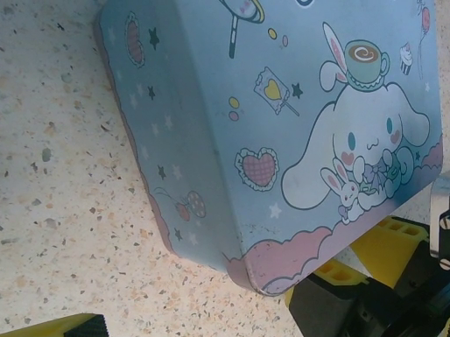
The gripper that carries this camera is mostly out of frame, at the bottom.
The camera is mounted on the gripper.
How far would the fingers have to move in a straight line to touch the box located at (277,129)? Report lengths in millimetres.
70
